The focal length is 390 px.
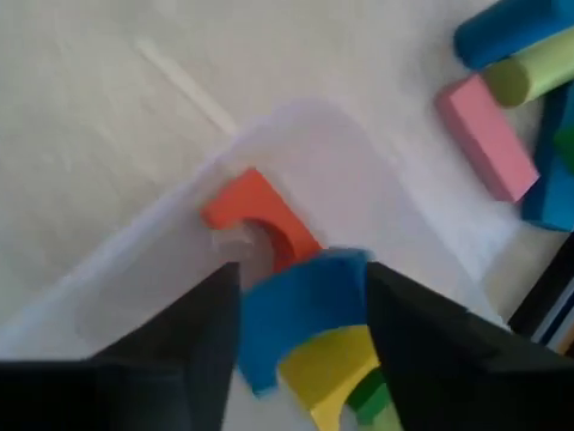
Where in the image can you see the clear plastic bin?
(321, 156)

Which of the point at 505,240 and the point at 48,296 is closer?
the point at 48,296

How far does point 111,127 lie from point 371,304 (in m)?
0.144

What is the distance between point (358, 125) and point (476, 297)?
13.0 centimetres

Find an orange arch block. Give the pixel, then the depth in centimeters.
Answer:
[252,216], 17.3 centimeters

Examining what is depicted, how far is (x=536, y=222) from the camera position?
24.9cm

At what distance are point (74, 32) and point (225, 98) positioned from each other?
74 mm

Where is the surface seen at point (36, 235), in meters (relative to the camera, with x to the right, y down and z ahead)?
(-0.113, 0.009, 0.170)

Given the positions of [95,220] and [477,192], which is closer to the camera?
[95,220]

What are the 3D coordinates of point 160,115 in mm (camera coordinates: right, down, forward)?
(-61, -48, 186)

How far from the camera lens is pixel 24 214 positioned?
16.8 cm

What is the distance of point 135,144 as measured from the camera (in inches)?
7.19

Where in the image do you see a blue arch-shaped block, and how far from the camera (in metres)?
[300,298], 0.133 metres

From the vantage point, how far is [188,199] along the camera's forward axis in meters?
0.190

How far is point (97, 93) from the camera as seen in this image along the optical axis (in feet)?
0.581

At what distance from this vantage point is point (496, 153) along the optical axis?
23.0 cm

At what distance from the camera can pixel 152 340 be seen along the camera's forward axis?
62 millimetres

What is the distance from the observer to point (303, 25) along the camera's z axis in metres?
0.207

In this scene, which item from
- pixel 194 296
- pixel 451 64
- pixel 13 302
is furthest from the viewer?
pixel 451 64

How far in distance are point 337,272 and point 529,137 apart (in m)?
0.198
